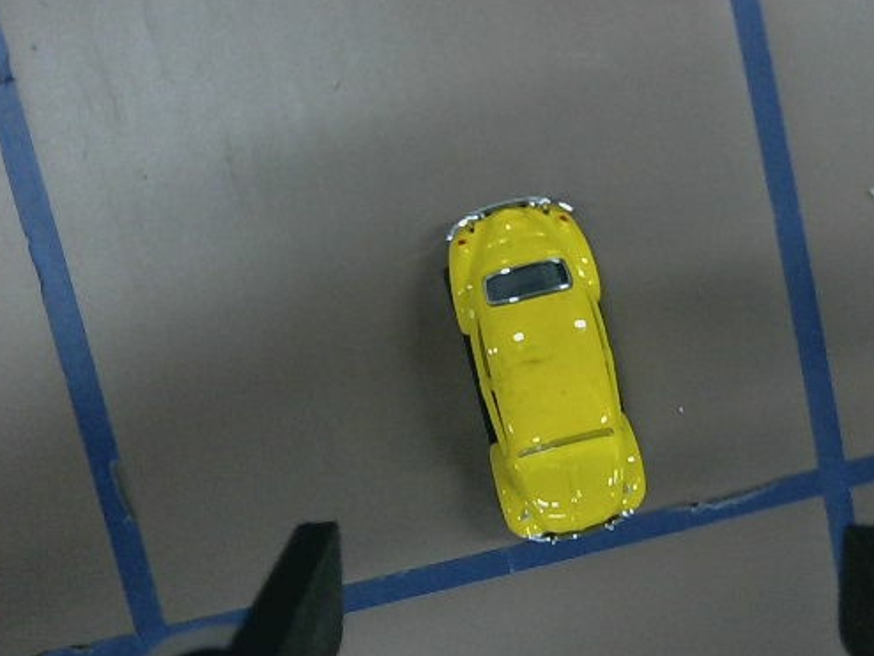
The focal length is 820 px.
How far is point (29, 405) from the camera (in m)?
0.25
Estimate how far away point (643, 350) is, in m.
0.26
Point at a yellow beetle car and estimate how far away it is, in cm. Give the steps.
Pixel: (524, 283)
Edges: (505, 201), (582, 530)
Size in pixels = √((582 - 505)² + (530 - 201)²) = 338 px
Physical size ≈ 10.1 cm
Depth = focal length × physical size / size in pixels = 820 × 10.1 / 338 = 24.5 cm
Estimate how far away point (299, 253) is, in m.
0.25
